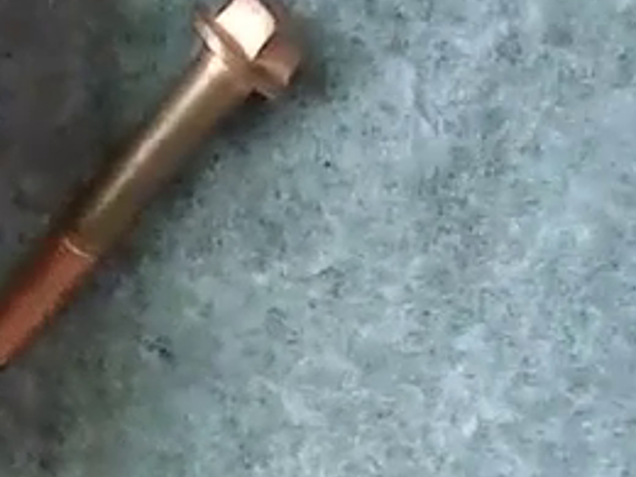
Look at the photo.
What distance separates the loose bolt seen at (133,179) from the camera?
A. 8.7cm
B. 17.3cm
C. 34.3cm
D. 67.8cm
B.

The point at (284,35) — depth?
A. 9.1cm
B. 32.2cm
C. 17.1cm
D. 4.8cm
C.

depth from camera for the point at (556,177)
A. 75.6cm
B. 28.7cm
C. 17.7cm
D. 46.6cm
C.

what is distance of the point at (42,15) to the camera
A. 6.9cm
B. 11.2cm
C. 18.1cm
C.

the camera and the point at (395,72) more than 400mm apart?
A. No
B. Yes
A.

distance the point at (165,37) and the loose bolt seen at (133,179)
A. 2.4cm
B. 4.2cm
A.

